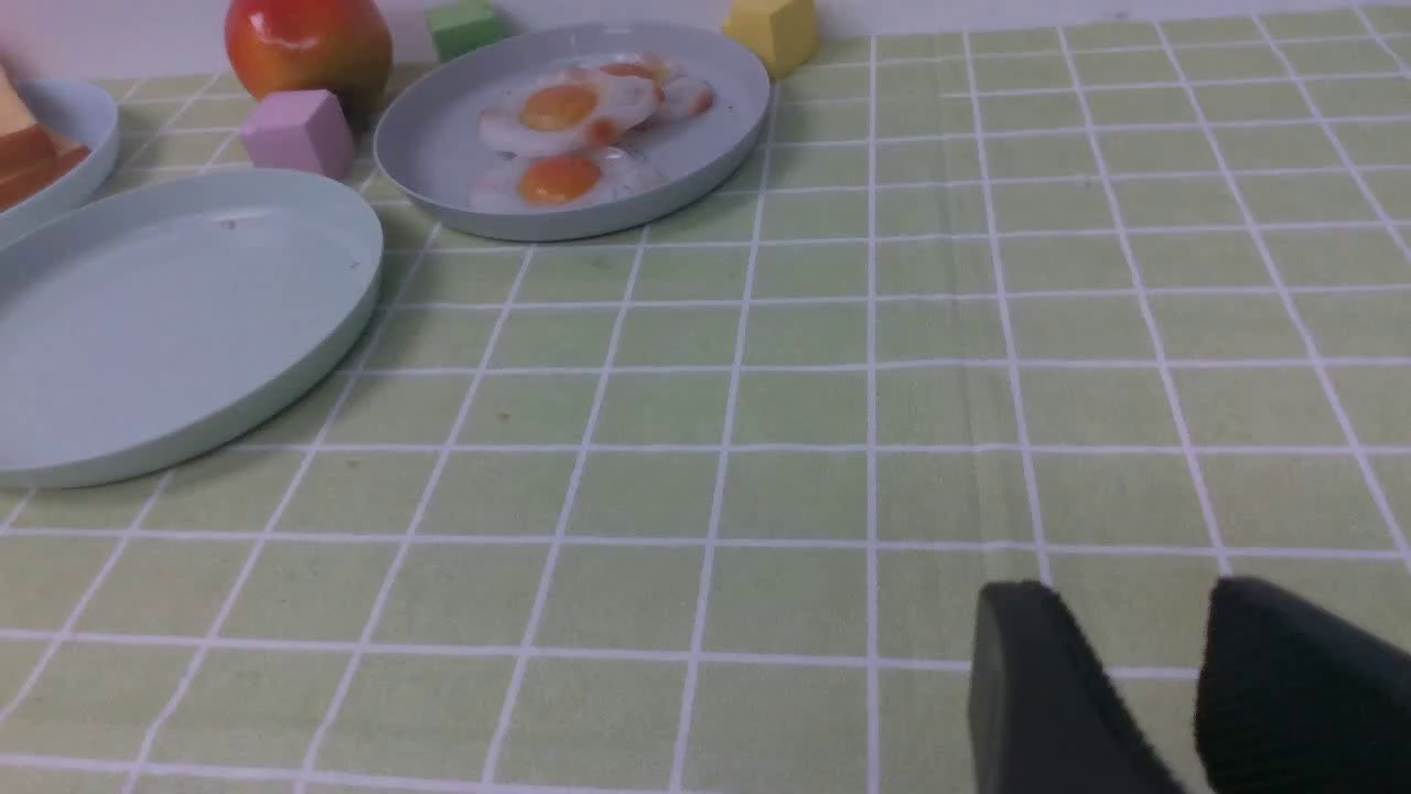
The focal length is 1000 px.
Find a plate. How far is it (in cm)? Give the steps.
Pixel: (433, 156)
Edges: (376, 158), (768, 106)
Apparent span = √((768 - 376)² + (158 - 106)²) = 395 px
Real span ≈ 18.4 cm
Depth = focal length × real span / apparent span = 1000 × 18.4 / 395 = 46.6 cm
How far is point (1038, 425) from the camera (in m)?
0.321
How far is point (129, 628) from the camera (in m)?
0.302
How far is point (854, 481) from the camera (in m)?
0.312
